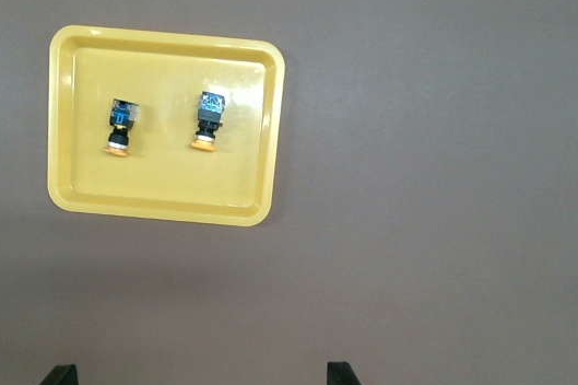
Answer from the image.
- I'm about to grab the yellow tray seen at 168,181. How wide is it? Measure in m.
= 0.331
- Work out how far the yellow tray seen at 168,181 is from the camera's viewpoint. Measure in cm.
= 65.0
